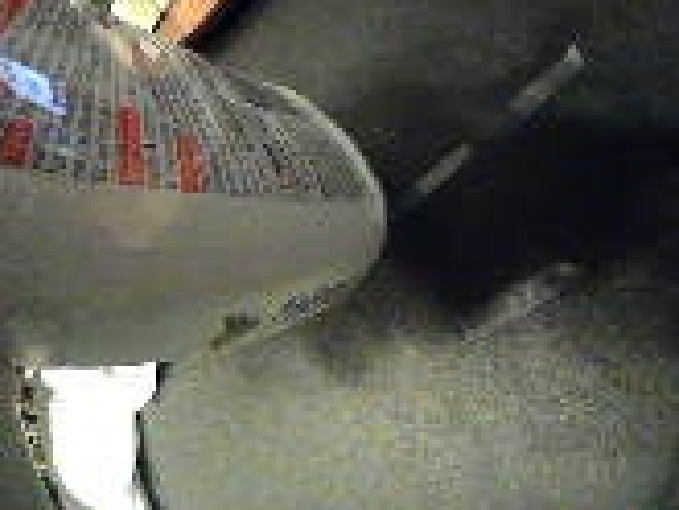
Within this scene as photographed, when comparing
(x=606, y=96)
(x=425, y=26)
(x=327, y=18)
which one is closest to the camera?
(x=606, y=96)

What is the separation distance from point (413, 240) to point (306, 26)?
19.6cm

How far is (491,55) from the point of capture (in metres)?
0.12

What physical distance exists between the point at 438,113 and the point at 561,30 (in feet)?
0.25

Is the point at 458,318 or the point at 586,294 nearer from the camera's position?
the point at 586,294

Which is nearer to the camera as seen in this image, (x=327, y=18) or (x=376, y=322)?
(x=376, y=322)

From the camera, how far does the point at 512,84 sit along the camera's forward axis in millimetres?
117

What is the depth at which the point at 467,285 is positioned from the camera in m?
0.13

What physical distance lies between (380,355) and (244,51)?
28.3cm

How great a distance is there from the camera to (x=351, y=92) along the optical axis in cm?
16.8

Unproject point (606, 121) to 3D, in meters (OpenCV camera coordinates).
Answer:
(0.111, -0.042, 0.094)

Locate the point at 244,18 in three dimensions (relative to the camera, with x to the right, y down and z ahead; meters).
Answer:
(-0.112, -0.255, 0.267)

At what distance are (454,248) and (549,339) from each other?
52mm

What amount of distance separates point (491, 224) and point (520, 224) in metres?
0.01

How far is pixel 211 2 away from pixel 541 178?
41.5 centimetres

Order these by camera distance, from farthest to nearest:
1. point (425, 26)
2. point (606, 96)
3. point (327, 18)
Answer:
point (327, 18)
point (425, 26)
point (606, 96)

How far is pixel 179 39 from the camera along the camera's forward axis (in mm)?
297

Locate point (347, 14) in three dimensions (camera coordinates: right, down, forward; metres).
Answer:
(0.007, -0.173, 0.179)

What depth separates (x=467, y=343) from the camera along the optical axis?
0.12 meters

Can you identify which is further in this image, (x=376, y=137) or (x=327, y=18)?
(x=327, y=18)

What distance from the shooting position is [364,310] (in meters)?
0.15

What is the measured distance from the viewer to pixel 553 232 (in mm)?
108

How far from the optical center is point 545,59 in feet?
0.35
